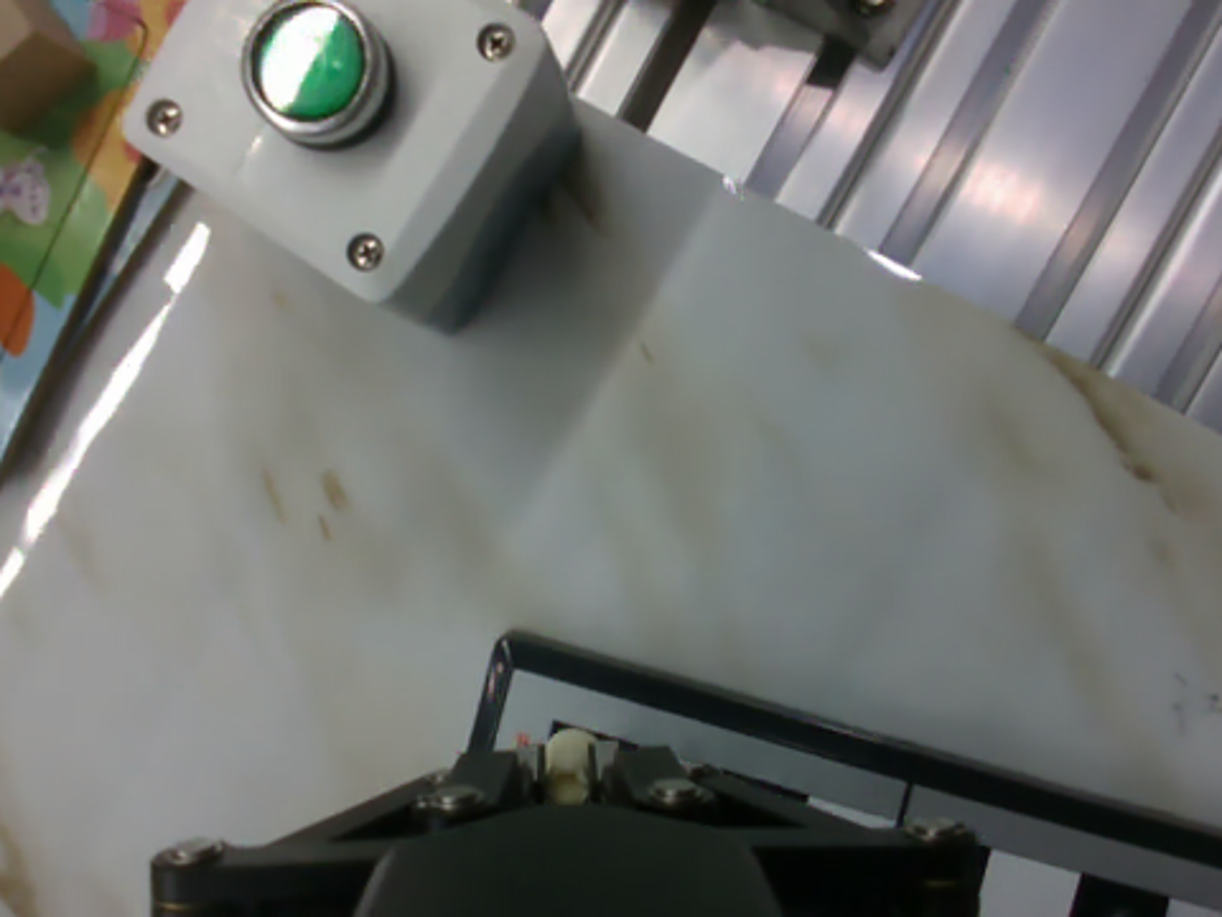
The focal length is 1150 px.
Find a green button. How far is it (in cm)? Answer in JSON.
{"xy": [309, 49], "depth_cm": 23.2}
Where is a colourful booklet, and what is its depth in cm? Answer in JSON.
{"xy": [36, 194], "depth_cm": 31.4}
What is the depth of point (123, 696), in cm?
32.3
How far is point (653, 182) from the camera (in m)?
0.311
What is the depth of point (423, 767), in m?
0.316
